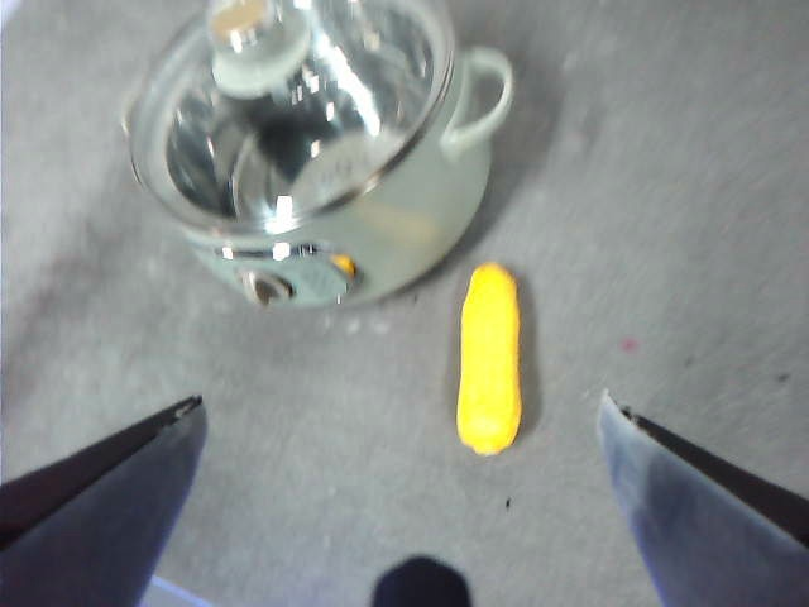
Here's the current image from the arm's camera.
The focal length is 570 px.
Which one is deeper in the image, the pot @ (x=310, y=135) or the yellow corn @ (x=489, y=405)?
A: the pot B: the yellow corn
-> A
